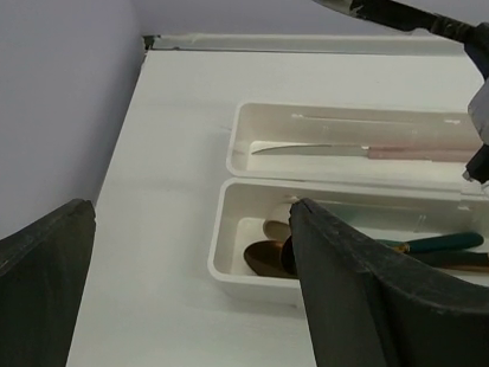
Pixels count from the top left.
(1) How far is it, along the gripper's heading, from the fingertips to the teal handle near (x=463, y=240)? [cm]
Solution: 10.8 centimeters in the pointing direction.
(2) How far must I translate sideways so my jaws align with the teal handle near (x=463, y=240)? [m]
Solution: Maybe 0.226 meters to the right.
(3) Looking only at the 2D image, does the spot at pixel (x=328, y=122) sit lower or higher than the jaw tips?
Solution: The spot at pixel (x=328, y=122) is higher in the 2D image.
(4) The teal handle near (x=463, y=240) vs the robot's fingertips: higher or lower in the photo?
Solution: In the photo, the teal handle near (x=463, y=240) appears lower than the robot's fingertips.
